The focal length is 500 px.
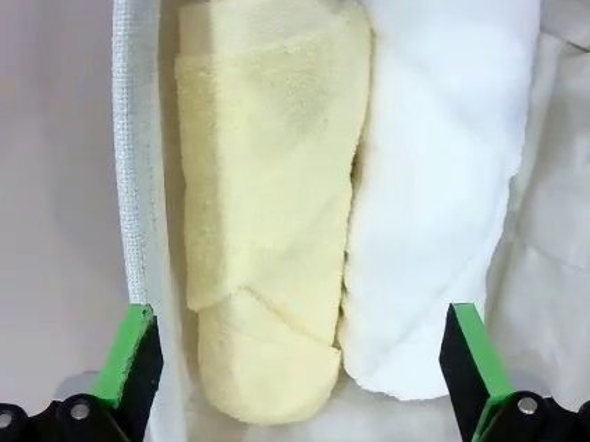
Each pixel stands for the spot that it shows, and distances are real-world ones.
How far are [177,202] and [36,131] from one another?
0.442ft

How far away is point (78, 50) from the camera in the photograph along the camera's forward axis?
240 mm

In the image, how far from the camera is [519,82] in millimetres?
177

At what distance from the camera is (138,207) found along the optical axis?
5.77 inches

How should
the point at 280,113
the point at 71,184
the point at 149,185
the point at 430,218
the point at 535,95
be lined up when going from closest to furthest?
the point at 149,185
the point at 280,113
the point at 430,218
the point at 535,95
the point at 71,184

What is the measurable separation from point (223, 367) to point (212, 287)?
49 mm

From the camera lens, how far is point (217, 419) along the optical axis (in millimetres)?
272

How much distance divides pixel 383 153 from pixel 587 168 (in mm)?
114

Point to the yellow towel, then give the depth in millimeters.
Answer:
[272, 257], 209 millimeters

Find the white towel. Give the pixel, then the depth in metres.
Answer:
(439,189), 0.192 metres

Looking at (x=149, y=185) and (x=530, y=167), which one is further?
(x=530, y=167)

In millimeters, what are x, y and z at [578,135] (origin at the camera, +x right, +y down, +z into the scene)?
(144, -42, 227)

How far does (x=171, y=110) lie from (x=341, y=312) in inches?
5.15

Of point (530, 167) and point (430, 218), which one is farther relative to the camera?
point (530, 167)

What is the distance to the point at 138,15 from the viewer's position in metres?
0.13

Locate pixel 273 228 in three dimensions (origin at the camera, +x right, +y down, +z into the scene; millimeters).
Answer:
(-9, 3, 201)

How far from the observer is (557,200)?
0.25 m

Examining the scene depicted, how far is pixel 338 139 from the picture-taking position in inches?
7.43

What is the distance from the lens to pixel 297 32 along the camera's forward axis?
0.16m
